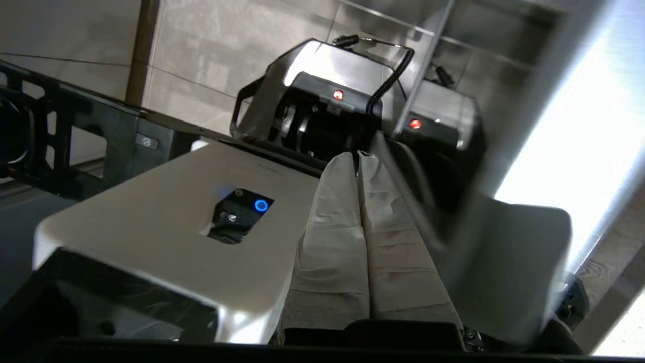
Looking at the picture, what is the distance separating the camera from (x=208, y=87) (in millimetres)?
1172

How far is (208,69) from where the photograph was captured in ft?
3.771

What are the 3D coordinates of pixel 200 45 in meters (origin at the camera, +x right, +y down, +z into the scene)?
(-0.431, -0.482, 1.125)

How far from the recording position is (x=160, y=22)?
3.664 ft

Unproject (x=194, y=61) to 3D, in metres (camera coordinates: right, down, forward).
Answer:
(-0.462, -0.434, 1.149)

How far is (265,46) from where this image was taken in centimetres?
108.8

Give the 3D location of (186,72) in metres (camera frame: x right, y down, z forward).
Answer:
(-0.497, -0.399, 1.163)

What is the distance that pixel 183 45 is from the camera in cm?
113.4

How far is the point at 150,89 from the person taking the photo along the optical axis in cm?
119.2

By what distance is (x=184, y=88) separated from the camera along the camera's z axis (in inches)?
46.65

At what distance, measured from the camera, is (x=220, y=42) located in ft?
3.647

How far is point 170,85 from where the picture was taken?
118.5cm
